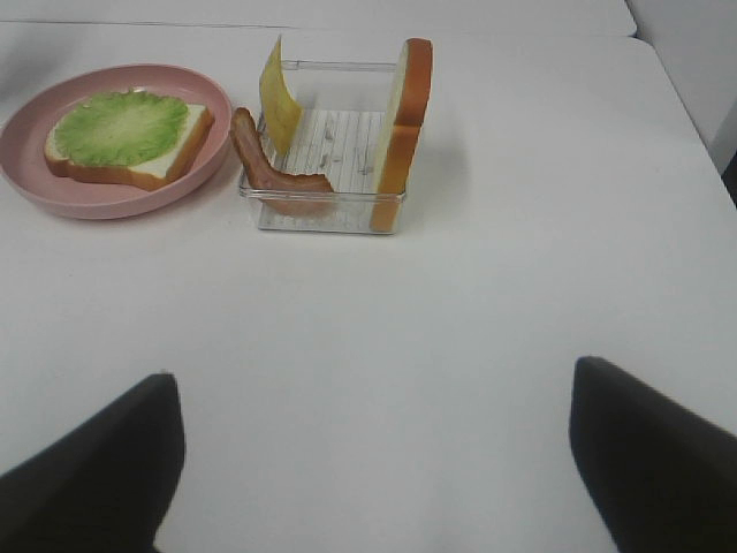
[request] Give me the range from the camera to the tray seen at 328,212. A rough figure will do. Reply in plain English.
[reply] Estimated at 46 cm.
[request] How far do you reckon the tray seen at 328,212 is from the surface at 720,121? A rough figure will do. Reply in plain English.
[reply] Around 36 cm, point to point.
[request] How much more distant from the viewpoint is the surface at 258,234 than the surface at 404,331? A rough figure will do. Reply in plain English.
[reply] I'd say 6 cm.
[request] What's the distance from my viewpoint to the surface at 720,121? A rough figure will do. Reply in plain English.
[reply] 52 cm or so.
